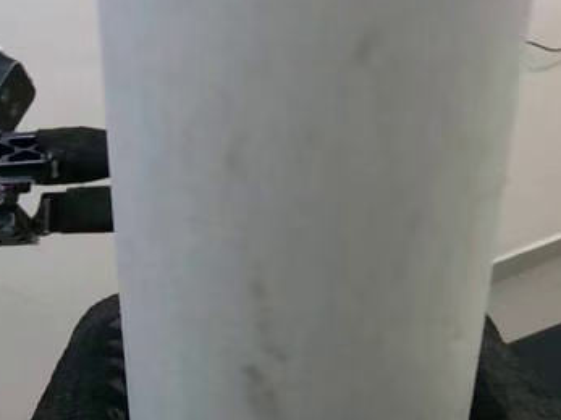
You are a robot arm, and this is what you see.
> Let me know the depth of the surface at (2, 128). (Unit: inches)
13.9 in.
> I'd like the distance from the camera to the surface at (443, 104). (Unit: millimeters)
58 mm.
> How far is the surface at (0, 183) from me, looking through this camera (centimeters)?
32.3 cm.
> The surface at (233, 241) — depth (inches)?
2.1 in.
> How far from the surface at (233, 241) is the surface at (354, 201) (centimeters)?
1.0 cm.
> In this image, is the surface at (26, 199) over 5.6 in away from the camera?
Yes.
